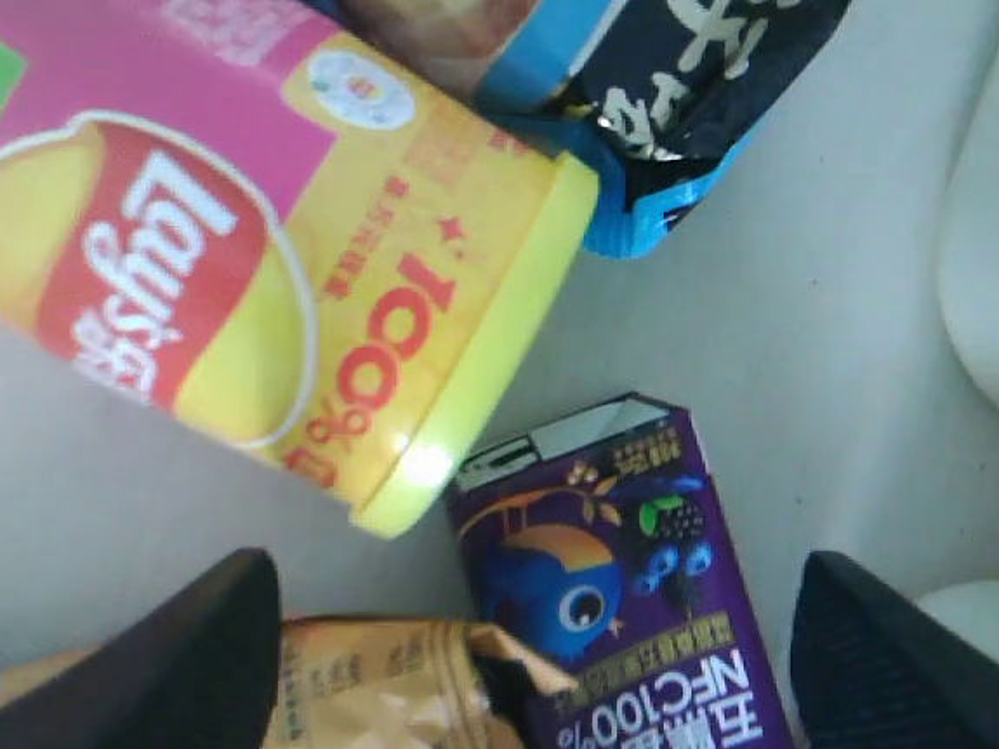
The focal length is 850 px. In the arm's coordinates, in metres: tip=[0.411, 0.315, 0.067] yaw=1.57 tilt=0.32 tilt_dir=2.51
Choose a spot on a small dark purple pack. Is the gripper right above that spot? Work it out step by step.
Small dark purple pack: at (668, 678)
Spot straight below the gripper: (507, 532)
Gap right in the image ≈ 0.031 m
Gap up in the image ≈ -0.027 m
Image right, in the arm's axes = (cos(yaw), sin(yaw)) = (cos(1.57), sin(1.57)) = (0.001, 1.000)
Image up, in the arm's axes = (-sin(yaw), cos(yaw)) = (-1.000, 0.001)
Move = gap right × image right + gap up × image up = 0.031 × (0.001, 1.000) + (-0.027) × (-1.000, 0.001) = (0.027, 0.031) m
New position = tip + move = (0.411, 0.315) + (0.027, 0.031) = (0.438, 0.346) m
Distance to move = √(0.027² + 0.031²) = 0.041 m
Lined up (within 0.02 m)? 0.041 ≥ 0.02, so no
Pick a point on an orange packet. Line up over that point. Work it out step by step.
Orange packet: at (365, 739)
Spot straight below the gripper: (507, 532)
Gap right in the image ≈ -0.025 m
Gap up in the image ≈ -0.027 m
Image right, in the arm's axes = (cos(yaw), sin(yaw)) = (cos(1.57), sin(1.57)) = (0.001, 1.000)
Image up, in the arm's axes = (-sin(yaw), cos(yaw)) = (-1.000, 0.001)
Move = gap right × image right + gap up × image up = -0.025 × (0.001, 1.000) + (-0.027) × (-1.000, 0.001) = (0.027, -0.025) m
New position = tip + move = (0.411, 0.315) + (0.027, -0.025) = (0.438, 0.290) m
Distance to move = √(0.027² + (-0.025)²) = 0.037 m
Lined up to begin with (within 0.02 m)? 0.037 ≥ 0.02, so no
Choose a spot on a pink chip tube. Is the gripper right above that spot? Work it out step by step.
Pink chip tube: at (244, 263)
Spot straight below the gripper: (507, 532)
Gap right in the image ≈ -0.040 m
Gap up in the image ≈ 0.047 m
Image right, in the arm's axes = (cos(yaw), sin(yaw)) = (cos(1.57), sin(1.57)) = (0.001, 1.000)
Image up, in the arm's axes = (-sin(yaw), cos(yaw)) = (-1.000, 0.001)
Move = gap right × image right + gap up × image up = -0.040 × (0.001, 1.000) + 0.047 × (-1.000, 0.001) = (-0.047, -0.040) m
New position = tip + move = (0.411, 0.315) + (-0.047, -0.040) = (0.364, 0.275) m
Distance to move = √((-0.047)² + (-0.040)²) = 0.062 m
Lined up (within 0.02 m)? 0.062 ≥ 0.02, so no
